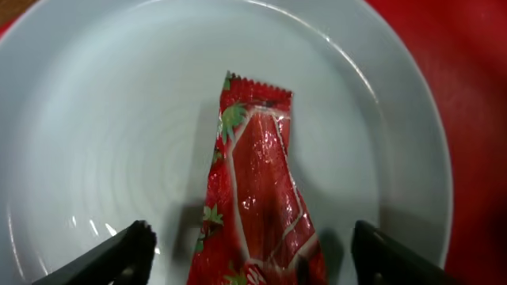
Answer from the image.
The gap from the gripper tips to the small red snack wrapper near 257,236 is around 8 millimetres.
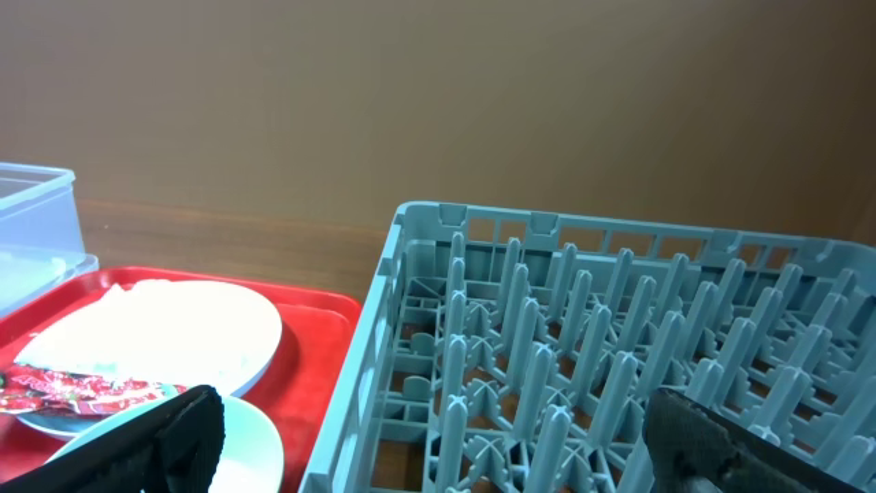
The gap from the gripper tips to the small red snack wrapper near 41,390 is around 325 millimetres.
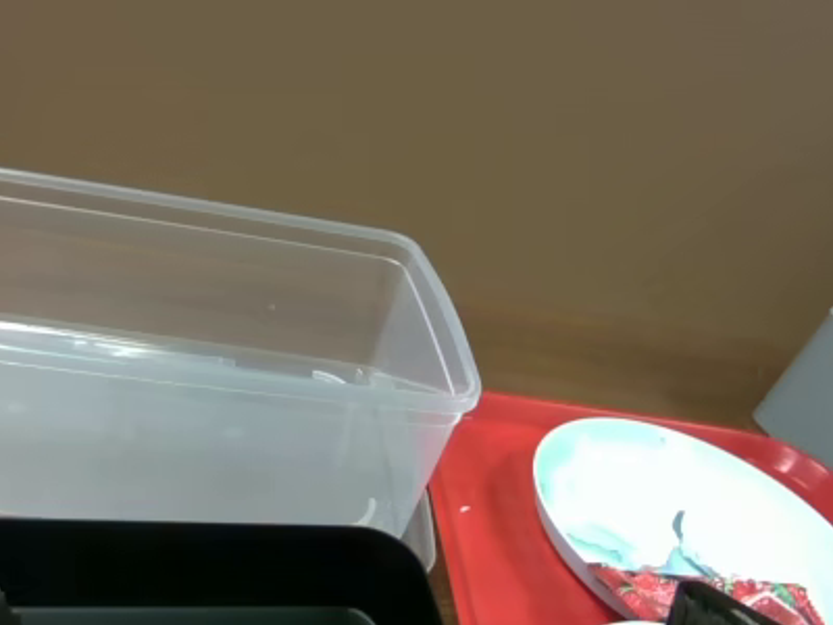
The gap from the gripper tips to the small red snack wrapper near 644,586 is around 289 millimetres.
